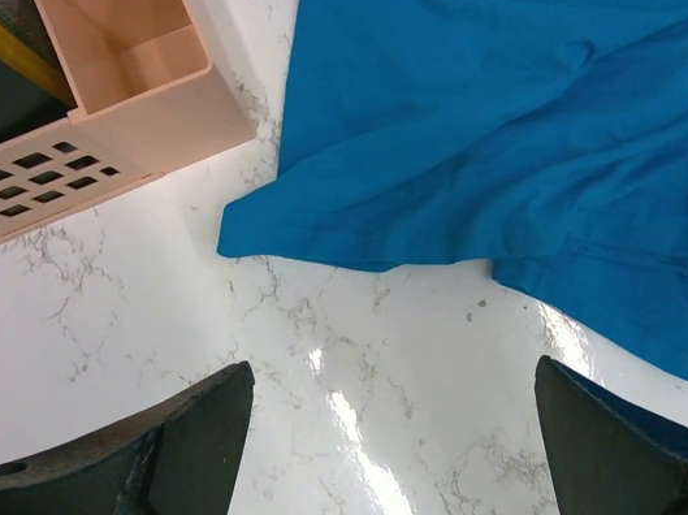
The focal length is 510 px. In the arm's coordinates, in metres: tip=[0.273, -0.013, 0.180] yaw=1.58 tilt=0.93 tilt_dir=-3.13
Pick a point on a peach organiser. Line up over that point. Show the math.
Peach organiser: at (132, 61)
Going straight down, the gripper lands at: (397, 352)
Offset right in the image ≈ -0.164 m
Offset up in the image ≈ 0.182 m
Image right, in the arm's axes = (cos(yaw), sin(yaw)) = (cos(1.58), sin(1.58)) = (-0.009, 1.000)
Image up, in the arm's axes = (-sin(yaw), cos(yaw)) = (-1.000, -0.009)
Move = offset right × image right + offset up × image up = -0.164 × (-0.009, 1.000) + 0.182 × (-1.000, -0.009) = (-0.181, -0.166) m
New position = tip + move = (0.273, -0.013) + (-0.181, -0.166) = (0.092, -0.179) m
Distance to move = √((-0.181)² + (-0.166)²) = 0.246 m
Lined up already (within 0.02 m)? 0.246 ≥ 0.02, so no
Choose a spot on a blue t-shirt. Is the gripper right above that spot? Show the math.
Blue t-shirt: at (520, 139)
Going straight down, the gripper lands at: (397, 352)
Offset right in the image ≈ 0.075 m
Offset up in the image ≈ 0.128 m
Image right, in the arm's axes = (cos(yaw), sin(yaw)) = (cos(1.58), sin(1.58)) = (-0.009, 1.000)
Image up, in the arm's axes = (-sin(yaw), cos(yaw)) = (-1.000, -0.009)
Move = offset right × image right + offset up × image up = 0.075 × (-0.009, 1.000) + 0.128 × (-1.000, -0.009) = (-0.129, 0.074) m
New position = tip + move = (0.273, -0.013) + (-0.129, 0.074) = (0.144, 0.061) m
Distance to move = √((-0.129)² + 0.074²) = 0.149 m
Lined up (within 0.02 m)? 0.149 ≥ 0.02, so no
